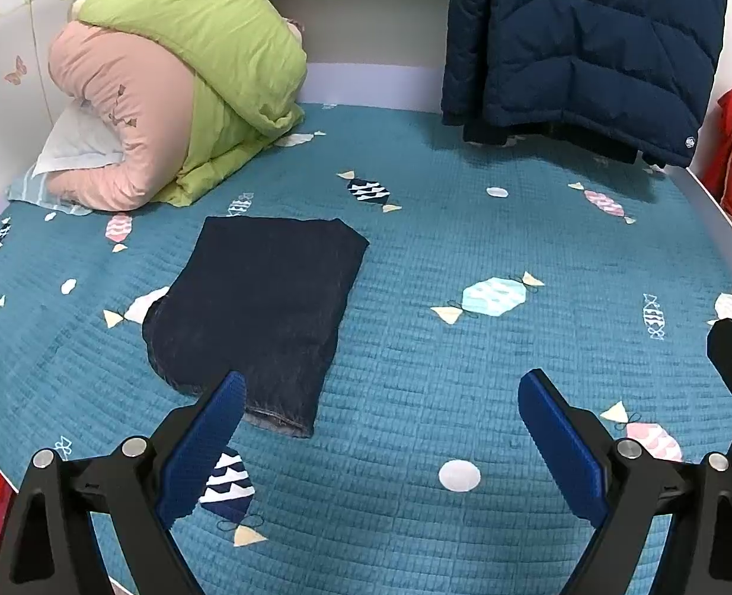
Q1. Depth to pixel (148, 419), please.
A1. Approx. 36.8 cm.

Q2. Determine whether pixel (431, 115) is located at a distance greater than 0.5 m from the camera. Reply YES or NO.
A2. YES.

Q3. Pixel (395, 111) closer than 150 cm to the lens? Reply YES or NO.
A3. YES.

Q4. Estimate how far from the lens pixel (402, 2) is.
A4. Approx. 73.0 cm.

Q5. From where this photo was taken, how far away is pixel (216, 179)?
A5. Approx. 70.1 cm.

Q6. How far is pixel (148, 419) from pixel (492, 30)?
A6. Approx. 78.5 cm.

